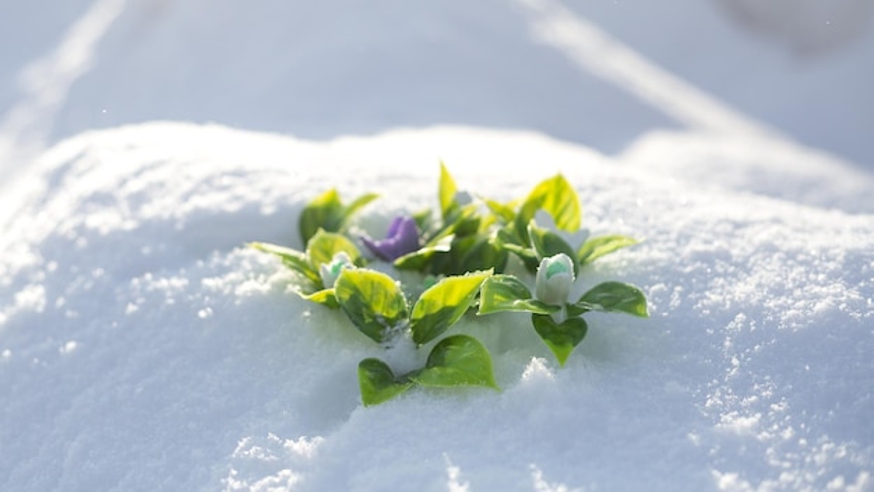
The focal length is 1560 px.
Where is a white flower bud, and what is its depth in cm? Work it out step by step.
Position in the image: (554, 280)
Endpoints: (549, 304), (561, 253)
Size in pixels = √((561 - 549)² + (304 - 253)²) = 52 px
Physical size ≈ 2.0 cm
Depth = focal length × physical size / size in pixels = 1560 × 2.0 / 52 = 60.0 cm
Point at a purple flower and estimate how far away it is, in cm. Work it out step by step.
Position in the image: (395, 239)
Endpoints: (372, 252), (416, 228)
Size in pixels = √((416 - 372)² + (252 - 228)²) = 50 px
Physical size ≈ 2.2 cm
Depth = focal length × physical size / size in pixels = 1560 × 2.2 / 50 = 68.6 cm
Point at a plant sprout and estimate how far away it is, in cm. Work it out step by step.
Position in the image: (454, 278)
Endpoints: (250, 245), (635, 287)
Size in pixels = √((635 - 250)² + (287 - 245)²) = 387 px
Physical size ≈ 15.6 cm
Depth = focal length × physical size / size in pixels = 1560 × 15.6 / 387 = 62.9 cm
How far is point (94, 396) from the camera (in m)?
0.630
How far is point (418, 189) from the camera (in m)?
0.746
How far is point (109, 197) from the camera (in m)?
0.755
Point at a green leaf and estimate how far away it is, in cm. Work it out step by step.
Position in the image: (457, 364)
Endpoints: (411, 375), (490, 361)
Size in pixels = √((490 - 411)² + (375 - 361)²) = 80 px
Physical size ≈ 3.1 cm
Depth = focal length × physical size / size in pixels = 1560 × 3.1 / 80 = 60.5 cm
